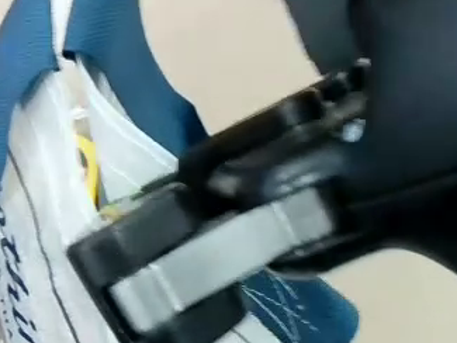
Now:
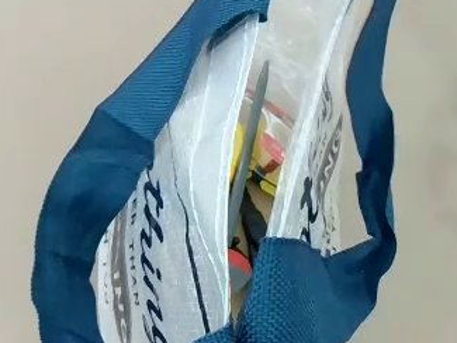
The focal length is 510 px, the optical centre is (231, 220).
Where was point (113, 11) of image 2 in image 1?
out of view
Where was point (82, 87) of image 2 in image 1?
out of view
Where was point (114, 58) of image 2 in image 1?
out of view
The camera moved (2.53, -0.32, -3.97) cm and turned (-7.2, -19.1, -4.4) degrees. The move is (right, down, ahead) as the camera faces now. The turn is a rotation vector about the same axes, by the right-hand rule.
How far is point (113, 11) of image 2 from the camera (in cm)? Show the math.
Match in image 1: out of view, so can't triangulate
Estimated depth: about 43.3 cm
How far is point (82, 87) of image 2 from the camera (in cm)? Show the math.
Match in image 1: out of view, so can't triangulate
Estimated depth: about 42.9 cm
